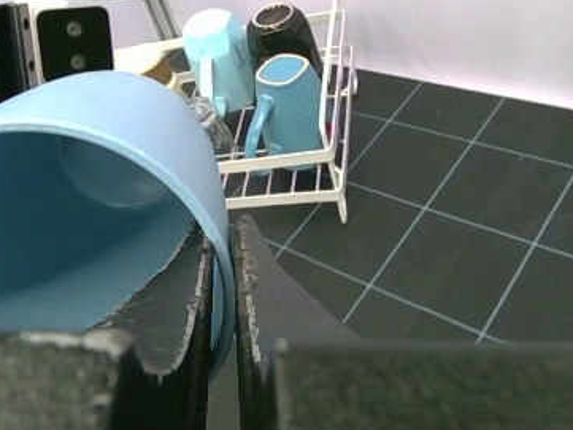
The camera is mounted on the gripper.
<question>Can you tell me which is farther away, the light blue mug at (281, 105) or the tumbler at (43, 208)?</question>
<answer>the light blue mug</answer>
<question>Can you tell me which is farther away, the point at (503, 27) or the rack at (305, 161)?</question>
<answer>the point at (503, 27)</answer>
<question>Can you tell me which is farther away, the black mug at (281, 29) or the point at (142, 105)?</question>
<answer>the black mug at (281, 29)</answer>
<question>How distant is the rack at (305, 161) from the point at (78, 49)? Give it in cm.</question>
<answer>29.7 cm</answer>
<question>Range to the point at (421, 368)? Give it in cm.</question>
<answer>3.5 cm</answer>
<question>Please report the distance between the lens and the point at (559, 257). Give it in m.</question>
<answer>0.574 m</answer>
